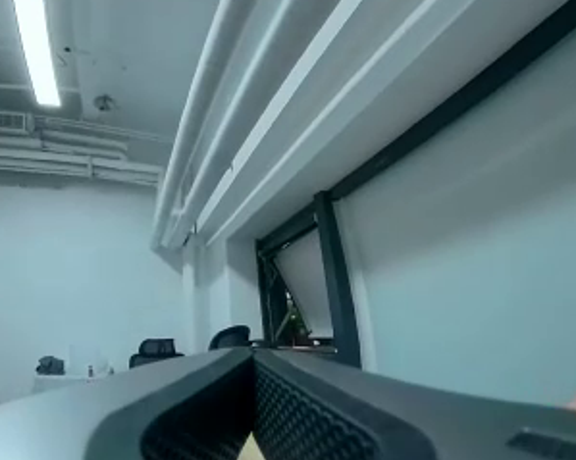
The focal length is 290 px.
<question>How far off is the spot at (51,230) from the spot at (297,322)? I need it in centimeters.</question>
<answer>267.2 cm</answer>
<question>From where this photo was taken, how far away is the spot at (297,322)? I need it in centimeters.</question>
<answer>223.9 cm</answer>
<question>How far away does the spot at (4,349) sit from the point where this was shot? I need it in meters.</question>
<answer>1.899 m</answer>
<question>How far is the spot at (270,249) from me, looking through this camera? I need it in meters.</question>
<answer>2.234 m</answer>
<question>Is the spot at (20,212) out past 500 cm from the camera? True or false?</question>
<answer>false</answer>
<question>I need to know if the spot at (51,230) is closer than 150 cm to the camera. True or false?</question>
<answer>false</answer>
